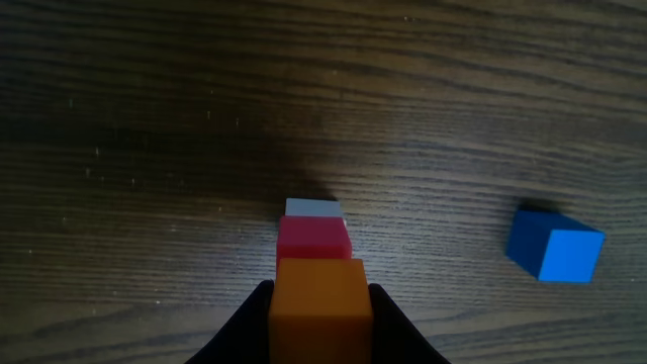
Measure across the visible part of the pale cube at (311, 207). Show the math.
True size ≈ 2.5 cm
Edge pixels: (285, 207), (340, 208)
Size in pixels = √((340 - 285)² + (208 - 207)²) = 55 px
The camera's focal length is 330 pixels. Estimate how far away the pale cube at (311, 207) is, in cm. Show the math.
Depth = focal length × true size / size in pixels = 330 × 2.5 / 55 = 15.0 cm
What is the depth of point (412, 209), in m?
0.166
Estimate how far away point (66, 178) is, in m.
0.152
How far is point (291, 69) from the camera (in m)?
0.146
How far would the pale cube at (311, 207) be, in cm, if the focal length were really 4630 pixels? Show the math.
Depth = focal length × true size / size in pixels = 4630 × 2.5 / 55 = 210.5 cm
